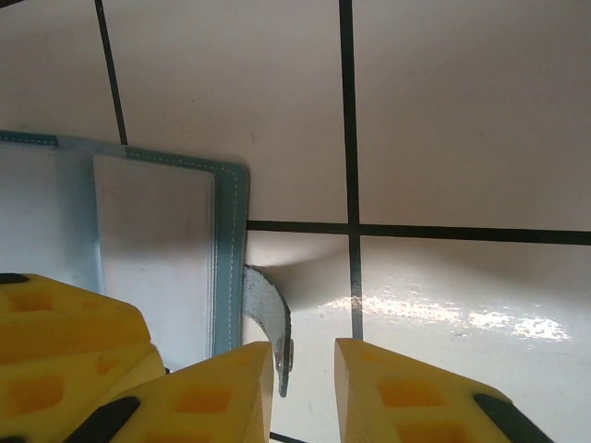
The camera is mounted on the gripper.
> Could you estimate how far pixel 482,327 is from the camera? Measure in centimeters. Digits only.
11.6
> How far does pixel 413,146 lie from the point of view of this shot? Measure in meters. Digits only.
0.110
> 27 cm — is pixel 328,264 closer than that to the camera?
yes
